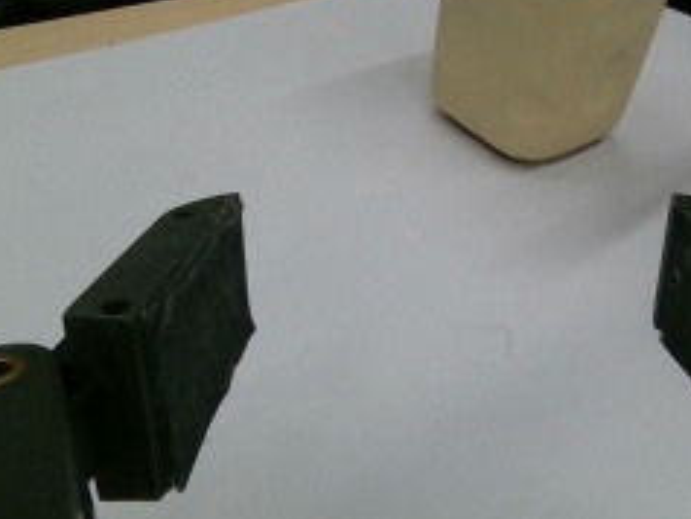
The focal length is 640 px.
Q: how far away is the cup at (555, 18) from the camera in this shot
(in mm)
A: around 244 millimeters
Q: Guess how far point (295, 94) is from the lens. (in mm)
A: around 343 millimeters
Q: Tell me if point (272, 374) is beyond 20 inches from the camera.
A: no
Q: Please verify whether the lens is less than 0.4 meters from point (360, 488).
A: yes
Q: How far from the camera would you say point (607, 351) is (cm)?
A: around 21.7 centimeters
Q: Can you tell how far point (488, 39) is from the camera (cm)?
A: around 27.4 centimeters
